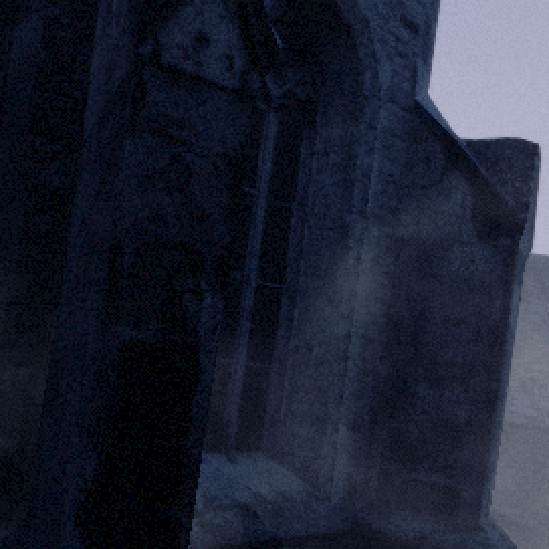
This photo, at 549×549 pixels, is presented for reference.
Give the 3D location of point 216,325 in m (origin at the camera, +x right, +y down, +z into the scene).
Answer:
(-0.24, 0.23, 2.72)

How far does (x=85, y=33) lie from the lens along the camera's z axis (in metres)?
4.11

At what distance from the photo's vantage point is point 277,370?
513 centimetres

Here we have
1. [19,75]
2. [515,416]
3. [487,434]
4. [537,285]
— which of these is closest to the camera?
[19,75]

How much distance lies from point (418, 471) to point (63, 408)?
10.1ft

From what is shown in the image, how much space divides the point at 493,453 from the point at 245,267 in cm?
245

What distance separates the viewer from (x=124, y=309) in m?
2.56

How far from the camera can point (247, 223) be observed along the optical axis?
5.00 meters

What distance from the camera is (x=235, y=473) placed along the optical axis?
15.3ft

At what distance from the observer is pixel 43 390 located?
3565 mm

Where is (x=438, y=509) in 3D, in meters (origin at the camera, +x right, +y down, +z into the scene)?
(1.29, 1.86, 4.84)

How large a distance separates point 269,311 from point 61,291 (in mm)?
1985

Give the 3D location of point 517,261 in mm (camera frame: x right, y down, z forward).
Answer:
(1927, -78, 5100)

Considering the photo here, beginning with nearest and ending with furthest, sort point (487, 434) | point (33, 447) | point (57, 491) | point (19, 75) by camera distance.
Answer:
1. point (57, 491)
2. point (33, 447)
3. point (19, 75)
4. point (487, 434)

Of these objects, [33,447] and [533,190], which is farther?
[533,190]

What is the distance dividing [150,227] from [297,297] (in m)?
2.68

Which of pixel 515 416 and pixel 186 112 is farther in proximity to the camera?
pixel 515 416

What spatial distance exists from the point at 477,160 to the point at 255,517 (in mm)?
3375

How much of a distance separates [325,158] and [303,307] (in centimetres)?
121

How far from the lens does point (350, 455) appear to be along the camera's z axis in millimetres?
5027

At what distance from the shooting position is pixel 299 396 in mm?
5058

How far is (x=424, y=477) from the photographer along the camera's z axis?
4932mm

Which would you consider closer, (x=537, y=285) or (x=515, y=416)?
(x=515, y=416)
